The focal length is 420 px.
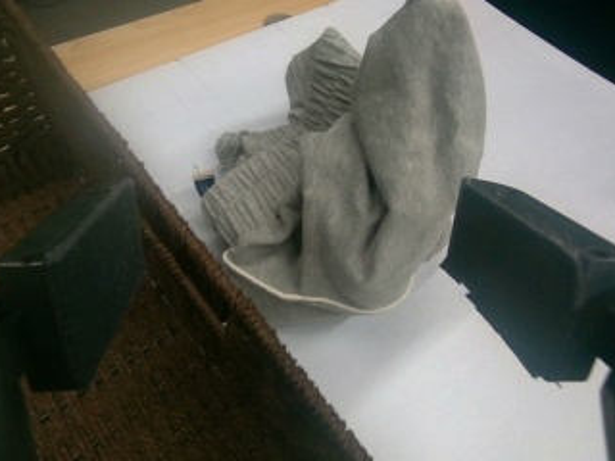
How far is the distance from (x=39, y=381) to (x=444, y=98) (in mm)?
178

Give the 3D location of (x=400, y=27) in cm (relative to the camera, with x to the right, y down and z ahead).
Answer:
(3.8, -8.3, 17.4)

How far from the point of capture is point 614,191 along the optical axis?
0.41 metres

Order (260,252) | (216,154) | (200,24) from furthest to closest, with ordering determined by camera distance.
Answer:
(200,24)
(216,154)
(260,252)

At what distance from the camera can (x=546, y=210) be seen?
3.47 inches

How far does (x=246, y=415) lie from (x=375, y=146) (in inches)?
6.45

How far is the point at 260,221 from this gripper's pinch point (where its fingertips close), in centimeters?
14.3

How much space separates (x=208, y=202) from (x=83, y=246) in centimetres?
18.8

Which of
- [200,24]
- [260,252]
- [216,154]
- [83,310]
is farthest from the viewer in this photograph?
[200,24]

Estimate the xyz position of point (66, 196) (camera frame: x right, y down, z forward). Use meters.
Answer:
(-0.169, -0.024, 0.279)

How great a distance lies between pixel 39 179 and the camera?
28.3cm

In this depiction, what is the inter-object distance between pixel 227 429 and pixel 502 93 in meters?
0.42

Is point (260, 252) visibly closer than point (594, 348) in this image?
No

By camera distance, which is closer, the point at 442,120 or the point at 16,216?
the point at 442,120

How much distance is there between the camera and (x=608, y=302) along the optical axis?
0.242ft

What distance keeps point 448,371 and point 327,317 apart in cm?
8.6

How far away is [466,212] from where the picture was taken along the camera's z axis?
0.323ft

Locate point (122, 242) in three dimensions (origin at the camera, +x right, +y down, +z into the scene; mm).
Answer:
(-41, 3, 90)

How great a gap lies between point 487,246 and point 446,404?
20.9cm

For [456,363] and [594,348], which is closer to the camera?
[594,348]

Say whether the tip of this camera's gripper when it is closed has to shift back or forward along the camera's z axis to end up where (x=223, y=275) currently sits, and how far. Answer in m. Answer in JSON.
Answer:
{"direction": "forward", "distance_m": 0.047}

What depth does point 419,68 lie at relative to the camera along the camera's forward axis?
0.588ft

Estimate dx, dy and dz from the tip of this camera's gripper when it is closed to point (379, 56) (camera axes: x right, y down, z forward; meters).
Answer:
(0.034, -0.070, 0.074)

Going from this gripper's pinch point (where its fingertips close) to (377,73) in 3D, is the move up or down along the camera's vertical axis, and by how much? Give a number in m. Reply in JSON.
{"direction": "up", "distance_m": 0.064}

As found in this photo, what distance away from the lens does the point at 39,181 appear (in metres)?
0.28

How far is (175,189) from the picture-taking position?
310 mm

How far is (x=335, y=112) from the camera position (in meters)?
0.25
